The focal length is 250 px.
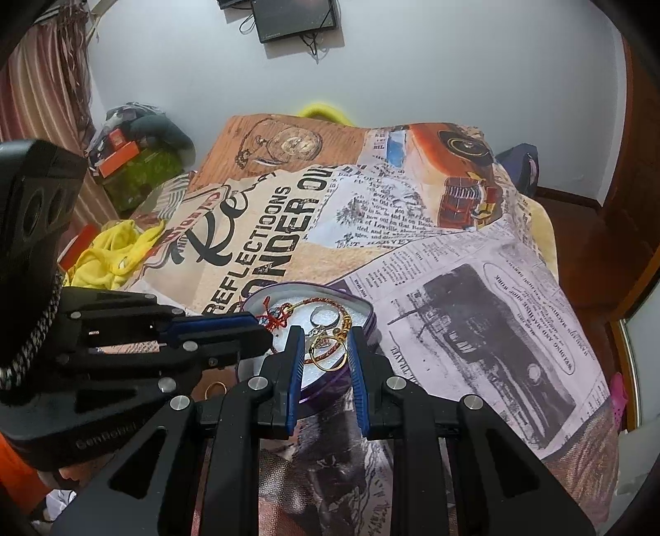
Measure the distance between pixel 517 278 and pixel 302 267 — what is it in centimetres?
21.6

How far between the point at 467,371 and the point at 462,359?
0.034ft

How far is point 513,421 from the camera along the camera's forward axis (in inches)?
4.15

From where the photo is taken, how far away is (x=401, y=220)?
29.7cm

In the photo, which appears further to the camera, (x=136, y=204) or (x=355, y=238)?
(x=136, y=204)

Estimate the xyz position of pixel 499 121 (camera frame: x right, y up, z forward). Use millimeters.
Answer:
(975, 826, 953)

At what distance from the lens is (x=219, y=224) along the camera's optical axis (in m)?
0.331

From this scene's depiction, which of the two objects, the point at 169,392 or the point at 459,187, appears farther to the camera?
the point at 459,187

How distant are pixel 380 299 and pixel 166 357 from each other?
6.52 inches

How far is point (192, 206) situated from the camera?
498 millimetres

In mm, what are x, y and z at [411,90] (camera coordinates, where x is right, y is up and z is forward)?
(459, 926, 995)

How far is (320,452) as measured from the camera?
0.129 metres

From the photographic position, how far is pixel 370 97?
1080 millimetres

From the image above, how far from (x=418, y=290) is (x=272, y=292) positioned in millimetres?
123

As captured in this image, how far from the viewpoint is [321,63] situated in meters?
0.976

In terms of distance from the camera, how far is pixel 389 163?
530mm

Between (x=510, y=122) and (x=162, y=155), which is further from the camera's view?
(x=162, y=155)
